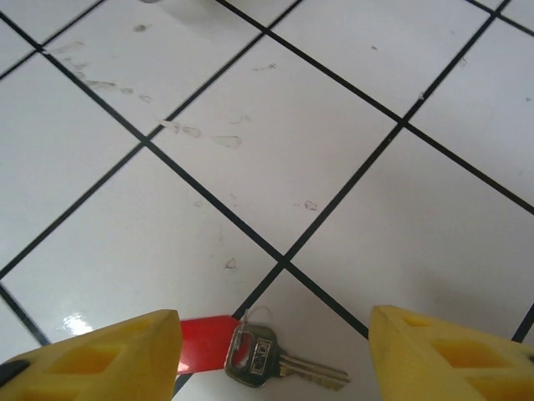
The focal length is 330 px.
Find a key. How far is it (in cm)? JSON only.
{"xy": [268, 361], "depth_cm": 14.2}
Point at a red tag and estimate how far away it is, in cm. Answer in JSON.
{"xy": [206, 336], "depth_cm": 14.6}
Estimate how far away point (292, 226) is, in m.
0.16
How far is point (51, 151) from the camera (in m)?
0.18
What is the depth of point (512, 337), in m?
0.14
